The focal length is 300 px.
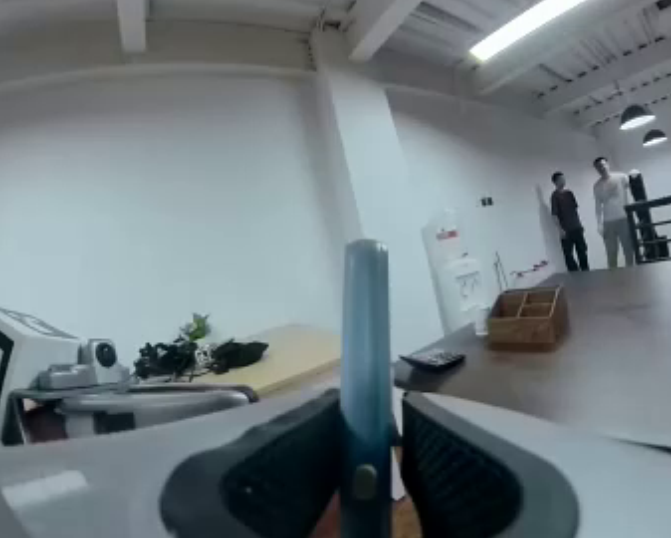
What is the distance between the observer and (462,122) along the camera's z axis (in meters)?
3.001

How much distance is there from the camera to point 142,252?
66.94 inches

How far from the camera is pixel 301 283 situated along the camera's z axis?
2131 mm

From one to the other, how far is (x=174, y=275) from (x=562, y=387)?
194.0 cm

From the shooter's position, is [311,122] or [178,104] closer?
[178,104]

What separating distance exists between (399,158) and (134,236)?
6.410 feet

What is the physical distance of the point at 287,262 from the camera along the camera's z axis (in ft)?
6.882

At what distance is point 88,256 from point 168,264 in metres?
0.487

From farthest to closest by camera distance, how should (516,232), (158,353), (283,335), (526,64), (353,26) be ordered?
(516,232)
(526,64)
(353,26)
(283,335)
(158,353)

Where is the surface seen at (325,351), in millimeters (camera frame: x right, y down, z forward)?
(-44, 341, 1230)

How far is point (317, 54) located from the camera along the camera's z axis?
6.789ft

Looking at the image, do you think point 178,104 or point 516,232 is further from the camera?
point 516,232

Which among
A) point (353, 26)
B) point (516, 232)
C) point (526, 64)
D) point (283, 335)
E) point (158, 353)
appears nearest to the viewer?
point (158, 353)

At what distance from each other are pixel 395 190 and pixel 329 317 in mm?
1087

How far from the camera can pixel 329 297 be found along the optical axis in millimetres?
2214

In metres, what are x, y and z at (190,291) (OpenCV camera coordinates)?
(-0.904, 0.148, 1.812)

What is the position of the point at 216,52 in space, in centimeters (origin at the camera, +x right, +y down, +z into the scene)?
(-89.0, -151.7, 180.6)

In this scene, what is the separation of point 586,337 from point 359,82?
7.647ft

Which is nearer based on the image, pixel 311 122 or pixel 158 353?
pixel 158 353

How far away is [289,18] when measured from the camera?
1.950 metres

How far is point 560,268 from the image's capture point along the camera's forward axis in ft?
12.090

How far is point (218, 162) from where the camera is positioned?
6.292 ft

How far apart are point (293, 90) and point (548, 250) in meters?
3.777
